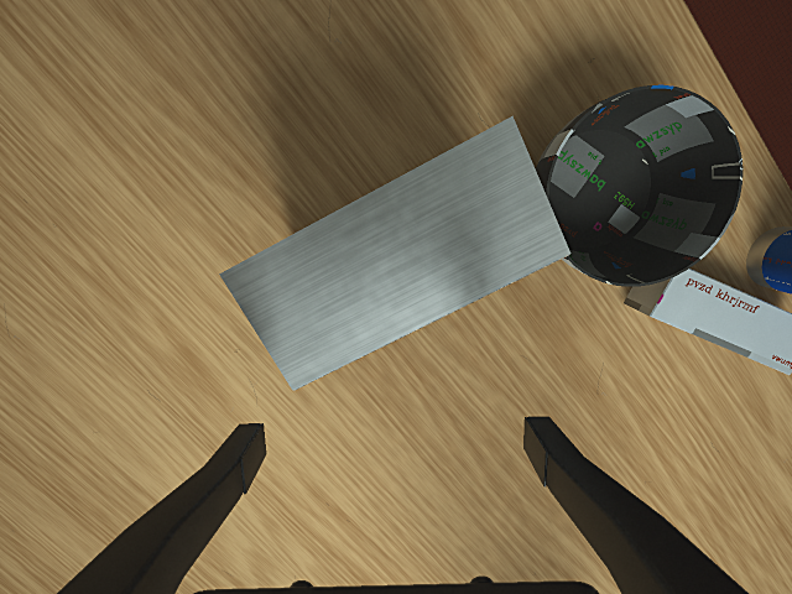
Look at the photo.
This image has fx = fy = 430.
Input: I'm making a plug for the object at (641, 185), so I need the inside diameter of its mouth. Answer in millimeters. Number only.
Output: 112
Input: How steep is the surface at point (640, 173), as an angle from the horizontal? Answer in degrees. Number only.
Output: 0
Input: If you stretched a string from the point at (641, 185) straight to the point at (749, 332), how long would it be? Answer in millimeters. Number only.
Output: 131
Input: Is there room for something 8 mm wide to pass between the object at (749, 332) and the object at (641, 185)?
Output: Yes.
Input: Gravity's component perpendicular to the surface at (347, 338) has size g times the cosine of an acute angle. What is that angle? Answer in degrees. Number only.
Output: 0
